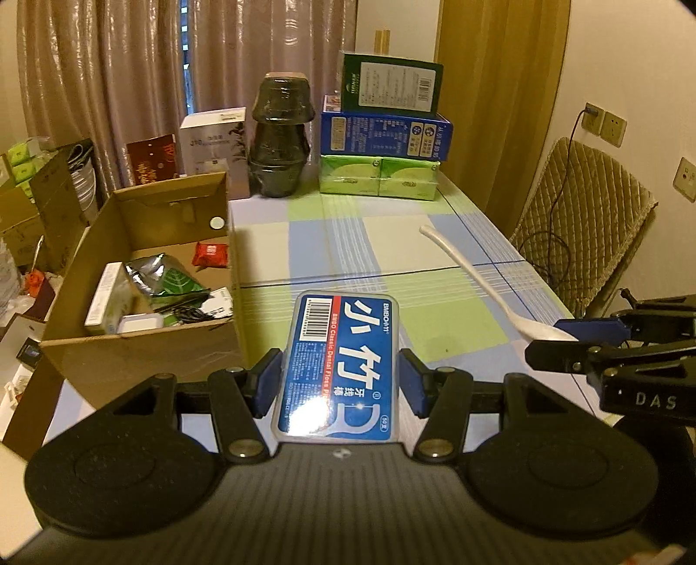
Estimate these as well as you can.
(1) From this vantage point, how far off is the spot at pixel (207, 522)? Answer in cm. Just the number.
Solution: 3.8
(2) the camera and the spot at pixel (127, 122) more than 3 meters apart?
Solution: no
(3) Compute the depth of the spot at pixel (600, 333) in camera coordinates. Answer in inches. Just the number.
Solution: 6.1
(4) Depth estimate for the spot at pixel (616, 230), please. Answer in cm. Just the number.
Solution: 65.5
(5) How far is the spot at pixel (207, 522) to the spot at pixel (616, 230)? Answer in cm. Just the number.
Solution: 100.9
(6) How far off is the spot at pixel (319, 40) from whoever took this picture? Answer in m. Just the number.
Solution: 1.245
